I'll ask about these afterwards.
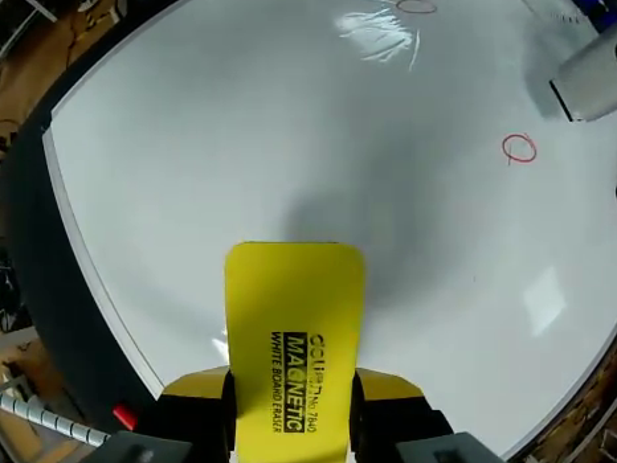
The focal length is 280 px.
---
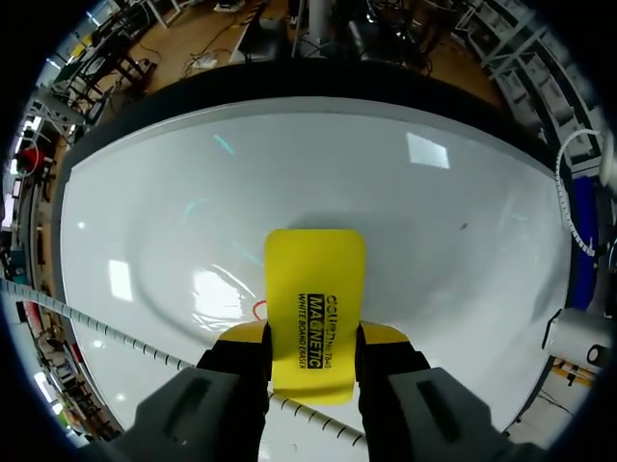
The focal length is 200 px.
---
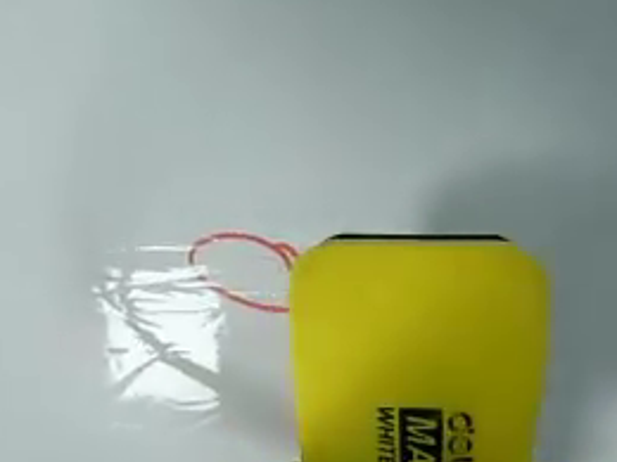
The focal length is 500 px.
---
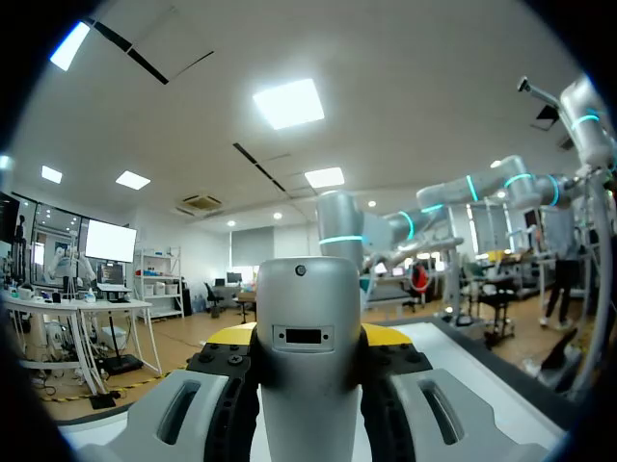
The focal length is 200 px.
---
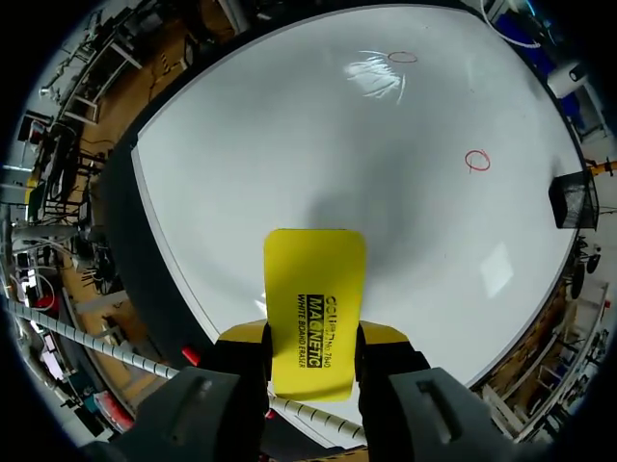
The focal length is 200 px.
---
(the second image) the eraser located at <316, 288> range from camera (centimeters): 9.1
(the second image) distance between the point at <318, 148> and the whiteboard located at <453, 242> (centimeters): 11.8
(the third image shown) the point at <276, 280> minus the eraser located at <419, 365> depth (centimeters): 8.0
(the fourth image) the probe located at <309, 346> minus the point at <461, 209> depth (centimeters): -391.6
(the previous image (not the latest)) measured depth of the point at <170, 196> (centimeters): 334.5
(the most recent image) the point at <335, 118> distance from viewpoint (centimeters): 17.5
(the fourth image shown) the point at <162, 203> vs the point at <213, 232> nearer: point at <162, 203>
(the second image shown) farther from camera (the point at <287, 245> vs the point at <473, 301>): point at <473, 301>
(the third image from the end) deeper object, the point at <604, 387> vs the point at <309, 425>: point at <604, 387>
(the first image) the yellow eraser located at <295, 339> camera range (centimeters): 8.8
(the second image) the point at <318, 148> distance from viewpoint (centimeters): 12.6
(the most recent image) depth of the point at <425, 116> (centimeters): 16.7
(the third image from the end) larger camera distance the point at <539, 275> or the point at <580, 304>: point at <580, 304>
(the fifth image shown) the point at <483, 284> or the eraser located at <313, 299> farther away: point at <483, 284>
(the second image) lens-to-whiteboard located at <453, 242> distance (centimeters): 12.5
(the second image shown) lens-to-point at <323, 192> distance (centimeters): 12.5
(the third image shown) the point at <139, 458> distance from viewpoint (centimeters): 17.8
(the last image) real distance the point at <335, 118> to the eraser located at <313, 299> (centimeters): 17.0
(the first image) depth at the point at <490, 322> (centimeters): 17.0
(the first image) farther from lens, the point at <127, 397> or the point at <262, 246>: point at <127, 397>
